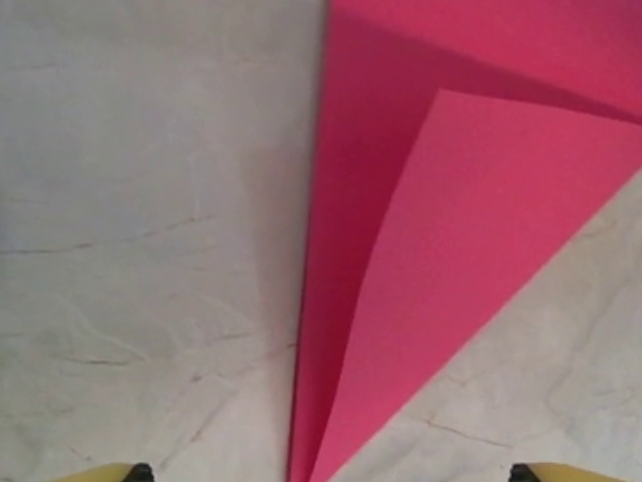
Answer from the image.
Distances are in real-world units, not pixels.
I want to know how far the point at (383, 138) is from the point at (235, 235).

0.045 m.

Which sits further from the lens, the point at (376, 225) or the point at (598, 313)?

The point at (598, 313).

Estimate the distance from the camera to the point at (235, 235).

0.149 m.

Guess how far the point at (530, 15) is from the lens.

0.191 m.

Give me the range from the camera to the point at (238, 179).

0.150 m.

What's the straight distance from the point at (530, 15) over to the point at (376, 225)?

0.078 m.

